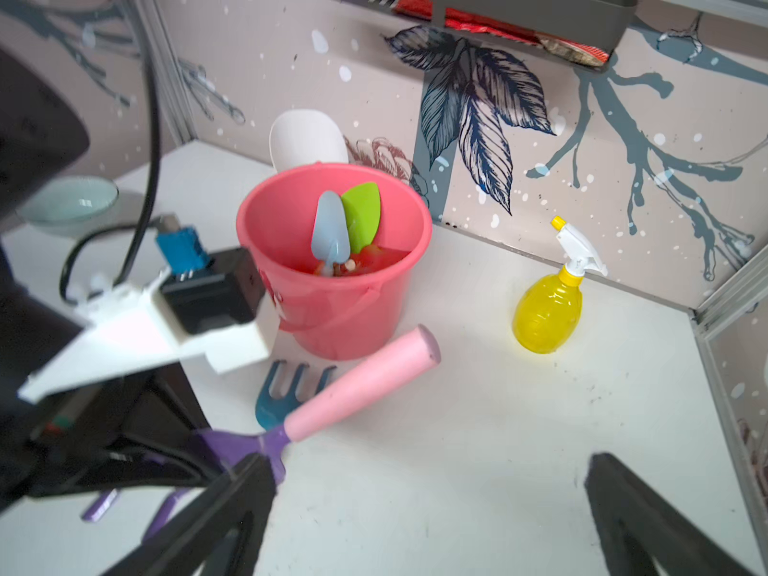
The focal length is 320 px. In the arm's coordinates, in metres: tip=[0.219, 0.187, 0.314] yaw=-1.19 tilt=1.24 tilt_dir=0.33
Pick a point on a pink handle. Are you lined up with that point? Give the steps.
Pink handle: pixel (411, 354)
Going straight down, the gripper lands at: (378, 574)
Error right in the picture: about -0.003 m
Error up in the picture: about 0.070 m
Picture right, in the arm's axes = (cos(yaw), sin(yaw)) = (cos(-1.19), sin(-1.19)) = (0.372, -0.928)
Picture up, in the arm's axes = (-sin(yaw), cos(yaw)) = (0.928, 0.372)
Move = error right * picture right + error up * picture up = -0.003 * (0.372, -0.928) + 0.070 * (0.928, 0.372) = (0.064, 0.029) m
Target = tip + move = (0.219, 0.187) + (0.064, 0.029) = (0.283, 0.216) m
Distance to move = sqrt(0.064^2 + 0.029^2) = 0.070 m
Lined up (within 0.02 m)? 0.070 >= 0.02, so no
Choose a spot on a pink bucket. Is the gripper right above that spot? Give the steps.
Pink bucket: pixel (341, 315)
Going straight down, the gripper lands at: (378, 574)
Error right in the picture: about -0.066 m
Error up in the picture: about 0.173 m
Picture right, in the arm's axes = (cos(yaw), sin(yaw)) = (cos(-1.19), sin(-1.19)) = (0.372, -0.928)
Picture up, in the arm's axes = (-sin(yaw), cos(yaw)) = (0.928, 0.372)
Move = error right * picture right + error up * picture up = -0.066 * (0.372, -0.928) + 0.173 * (0.928, 0.372) = (0.136, 0.126) m
Target = tip + move = (0.219, 0.187) + (0.136, 0.126) = (0.355, 0.313) m
Distance to move = sqrt(0.136^2 + 0.126^2) = 0.185 m
Lined up (within 0.02 m)? 0.185 >= 0.02, so no
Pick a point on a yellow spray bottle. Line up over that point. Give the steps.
Yellow spray bottle: pixel (549, 308)
Going straight down, the gripper lands at: (378, 574)
Error right in the picture: about 0.200 m
Error up in the picture: about 0.267 m
Picture right, in the arm's axes = (cos(yaw), sin(yaw)) = (cos(-1.19), sin(-1.19)) = (0.372, -0.928)
Picture up, in the arm's axes = (-sin(yaw), cos(yaw)) = (0.928, 0.372)
Move = error right * picture right + error up * picture up = 0.200 * (0.372, -0.928) + 0.267 * (0.928, 0.372) = (0.322, -0.086) m
Target = tip + move = (0.219, 0.187) + (0.322, -0.086) = (0.541, 0.101) m
Distance to move = sqrt(0.322^2 + (-0.086)^2) = 0.333 m
Already lined up (within 0.02 m)? 0.333 >= 0.02, so no
